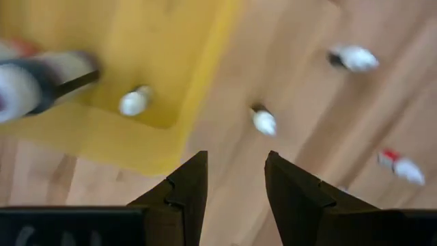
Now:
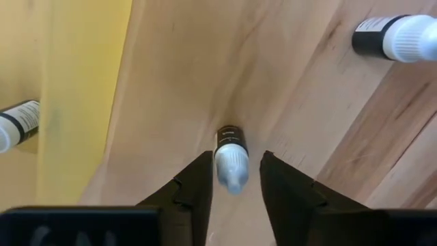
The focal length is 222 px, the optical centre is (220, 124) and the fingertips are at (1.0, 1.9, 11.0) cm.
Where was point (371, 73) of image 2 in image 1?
[338, 75]
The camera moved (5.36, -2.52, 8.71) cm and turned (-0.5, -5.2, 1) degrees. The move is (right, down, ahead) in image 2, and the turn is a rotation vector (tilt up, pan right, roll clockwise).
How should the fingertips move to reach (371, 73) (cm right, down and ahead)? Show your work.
In image 1: (338, 75)
Lens distortion: small
Corrected for the turn = (338, 75) rotated by (0.5, 5.2, -1) degrees = (365, 68)
Shift in x = 365 - 371 = -6 px, too small to triangulate
Estimated depth: about 12.3 cm
Right of the camera: about 8.5 cm
Down from the camera: about -2.9 cm
Offset = (right, down, depth) - fingertips = (8.5, -2.9, 12.3) - (1.0, 1.9, 11.0) = (7.5, -4.8, 1.3) cm
Between the fingers? no
